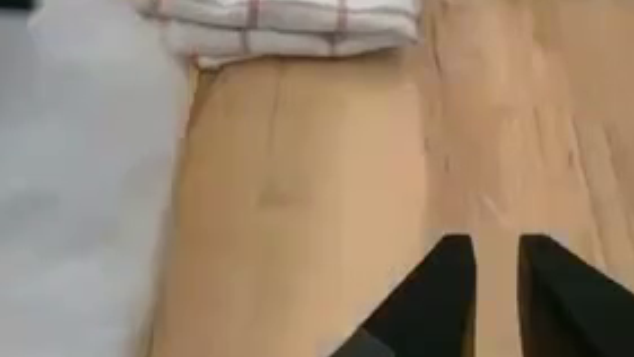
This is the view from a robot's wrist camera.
**What distance separates pixel column 177, row 229 from the camera? Use a full sentence.**
The photo places pixel column 177, row 229 at a depth of 15.4in.

**Which of pixel column 558, row 111 and pixel column 592, row 254 is the camera farther from? Use a full sentence.**
Seen from the camera, of pixel column 558, row 111 and pixel column 592, row 254 the further one is pixel column 558, row 111.

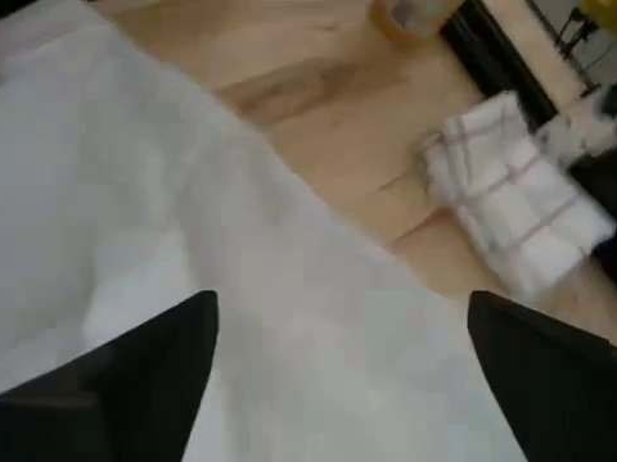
**What distance separates pixel column 9, row 350 from the camera? Use a full sentence.**
The photo places pixel column 9, row 350 at a depth of 9.2in.

**Which of pixel column 584, row 348 and pixel column 28, row 150 is the camera farther from? Use a full sentence.**
Seen from the camera, of pixel column 584, row 348 and pixel column 28, row 150 the further one is pixel column 28, row 150.

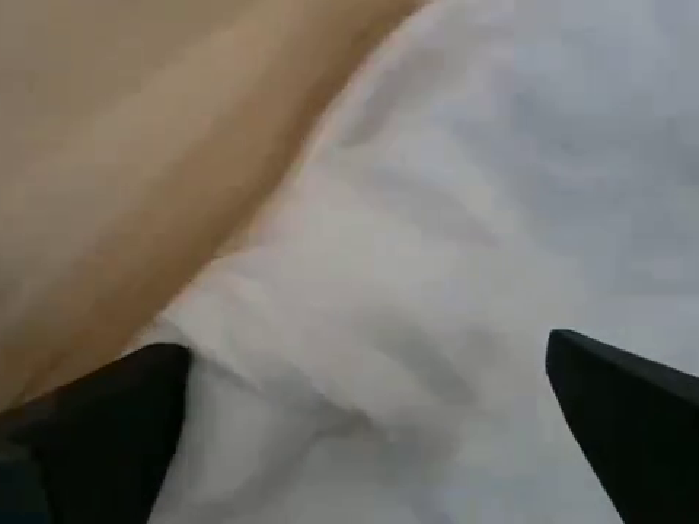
**What distance separates pixel column 83, row 476 from the camera? Use a full sentence.**
The photo places pixel column 83, row 476 at a depth of 2.5in.

**Which of pixel column 635, row 443 and pixel column 257, row 101 is the camera farther from? Use a full sentence.**
Seen from the camera, of pixel column 635, row 443 and pixel column 257, row 101 the further one is pixel column 257, row 101.

